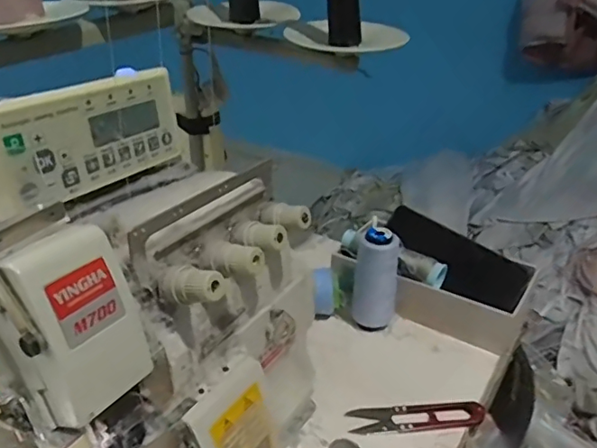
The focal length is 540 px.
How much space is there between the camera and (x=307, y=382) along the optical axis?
1.568ft

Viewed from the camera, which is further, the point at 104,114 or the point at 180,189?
the point at 180,189

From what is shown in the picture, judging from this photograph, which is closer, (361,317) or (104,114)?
(104,114)

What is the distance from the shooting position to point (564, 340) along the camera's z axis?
1.430m

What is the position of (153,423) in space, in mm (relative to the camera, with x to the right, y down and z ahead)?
(-86, 119, 320)

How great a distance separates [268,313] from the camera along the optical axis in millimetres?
403

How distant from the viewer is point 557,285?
1497mm

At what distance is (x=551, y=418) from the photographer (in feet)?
3.256

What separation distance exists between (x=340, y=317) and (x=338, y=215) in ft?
5.241

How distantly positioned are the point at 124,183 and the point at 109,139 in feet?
0.122

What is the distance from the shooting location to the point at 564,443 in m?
0.951

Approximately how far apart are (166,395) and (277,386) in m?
0.151

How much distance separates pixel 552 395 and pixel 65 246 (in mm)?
1004

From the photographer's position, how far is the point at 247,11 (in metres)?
0.593

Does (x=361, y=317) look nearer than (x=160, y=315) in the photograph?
No

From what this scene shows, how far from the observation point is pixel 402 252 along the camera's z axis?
597 millimetres

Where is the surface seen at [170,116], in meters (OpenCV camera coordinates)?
(-0.099, -0.084, 0.415)

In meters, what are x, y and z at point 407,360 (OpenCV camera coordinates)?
(0.111, 0.139, 0.548)

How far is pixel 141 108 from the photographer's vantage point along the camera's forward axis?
0.387 m

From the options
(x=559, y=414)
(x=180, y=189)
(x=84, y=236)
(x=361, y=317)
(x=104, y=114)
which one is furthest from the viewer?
(x=559, y=414)

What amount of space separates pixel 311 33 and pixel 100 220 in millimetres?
334

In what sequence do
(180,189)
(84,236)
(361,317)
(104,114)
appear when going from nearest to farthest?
(84,236) < (104,114) < (180,189) < (361,317)

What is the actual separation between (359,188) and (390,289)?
1.694 meters
